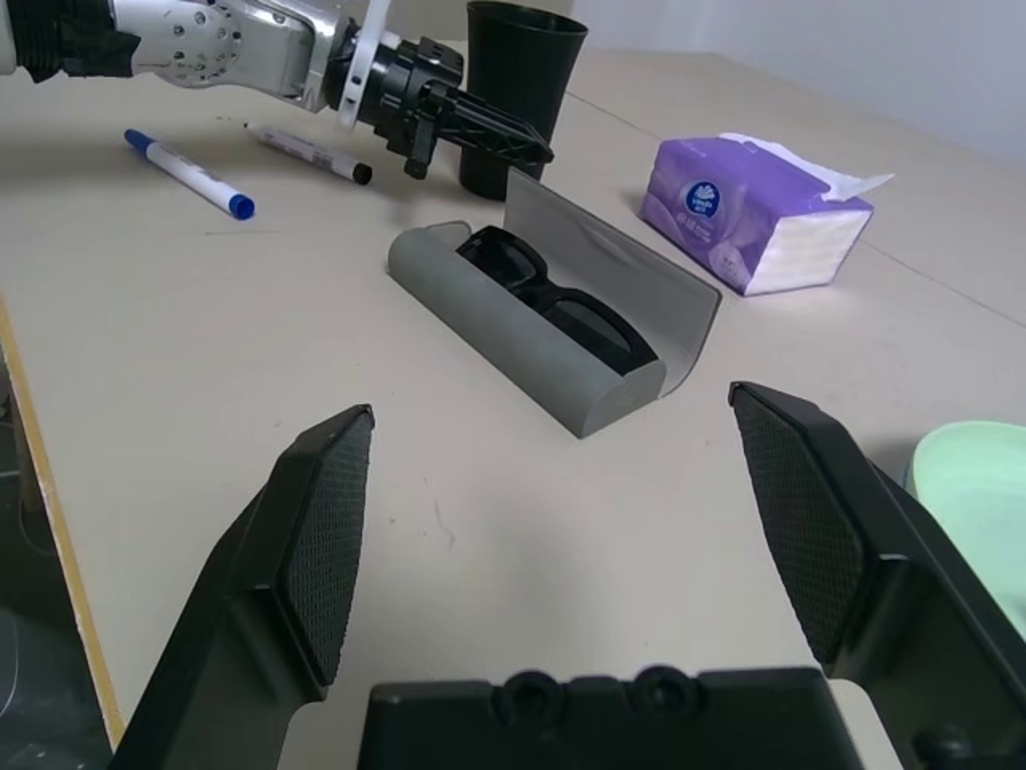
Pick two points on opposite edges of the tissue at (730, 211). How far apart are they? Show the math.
True span ~ 14.7 cm
Opposite edges: (648, 189), (853, 244)
Span in the image = sqrt((853 - 648)**2 + (244 - 189)**2) = 212 px
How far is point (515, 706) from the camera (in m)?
0.063
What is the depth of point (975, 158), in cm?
88.0
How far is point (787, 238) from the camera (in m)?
0.400
